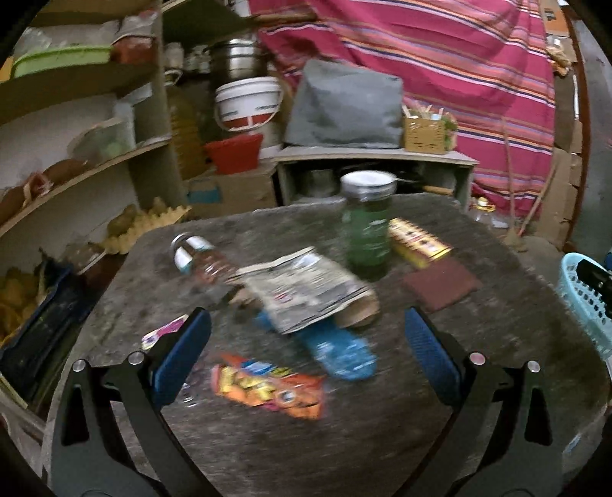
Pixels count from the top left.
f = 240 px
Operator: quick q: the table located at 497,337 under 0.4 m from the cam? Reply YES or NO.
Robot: YES
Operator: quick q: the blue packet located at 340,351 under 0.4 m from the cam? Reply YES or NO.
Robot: YES
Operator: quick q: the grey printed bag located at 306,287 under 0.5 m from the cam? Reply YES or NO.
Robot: YES
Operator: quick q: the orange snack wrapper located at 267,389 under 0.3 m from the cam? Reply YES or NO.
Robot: YES
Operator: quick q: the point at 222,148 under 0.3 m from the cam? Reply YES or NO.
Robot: NO
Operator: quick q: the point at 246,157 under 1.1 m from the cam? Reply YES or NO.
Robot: YES
